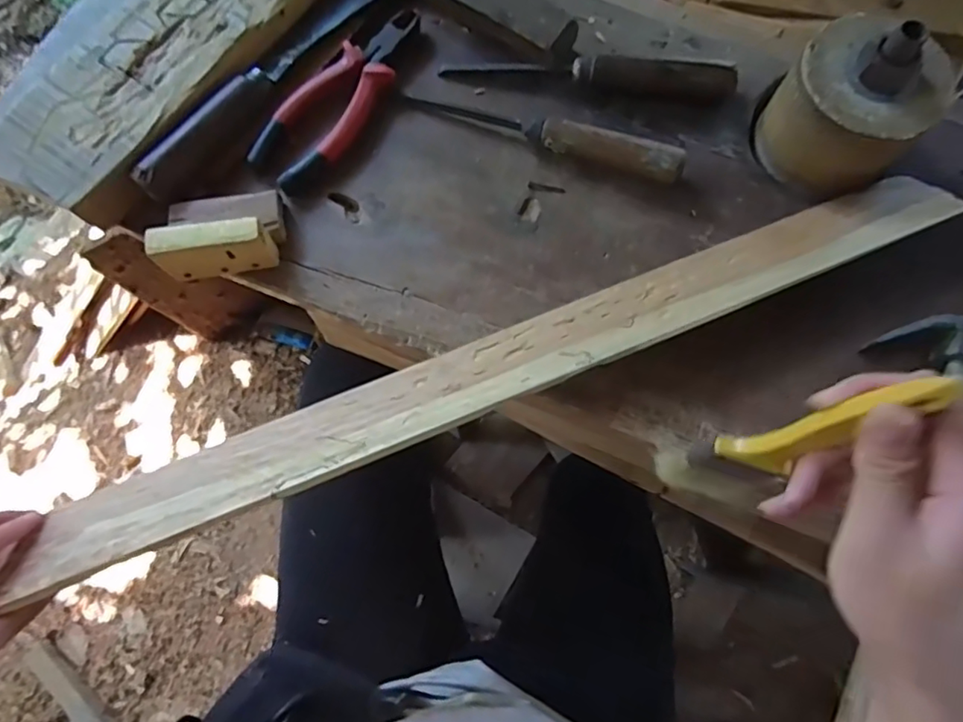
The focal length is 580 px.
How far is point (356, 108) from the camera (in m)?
0.461
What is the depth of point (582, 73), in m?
0.452
